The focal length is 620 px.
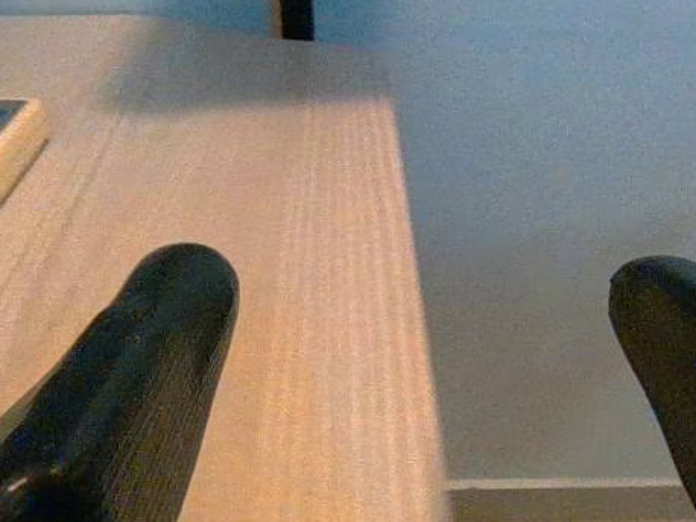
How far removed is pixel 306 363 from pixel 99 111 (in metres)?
0.207

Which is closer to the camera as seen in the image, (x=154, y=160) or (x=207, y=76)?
(x=154, y=160)

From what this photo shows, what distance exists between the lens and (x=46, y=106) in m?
0.324

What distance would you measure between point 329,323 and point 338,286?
0.77 inches

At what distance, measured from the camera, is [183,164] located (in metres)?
0.295

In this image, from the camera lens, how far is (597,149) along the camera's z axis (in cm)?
48.8

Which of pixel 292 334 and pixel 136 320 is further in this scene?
pixel 292 334

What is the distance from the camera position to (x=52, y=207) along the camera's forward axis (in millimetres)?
264

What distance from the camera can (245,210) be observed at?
26.9 centimetres

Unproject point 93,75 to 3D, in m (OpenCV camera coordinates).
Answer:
(-0.150, -0.110, 0.369)

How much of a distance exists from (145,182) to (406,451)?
17.3 centimetres

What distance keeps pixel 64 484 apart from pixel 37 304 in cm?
18.0

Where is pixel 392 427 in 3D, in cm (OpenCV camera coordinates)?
(1.4, 5.0, 18.7)

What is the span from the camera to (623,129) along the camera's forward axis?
1.561ft

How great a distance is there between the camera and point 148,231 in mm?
256

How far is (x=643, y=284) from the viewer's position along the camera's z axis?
0.094 meters
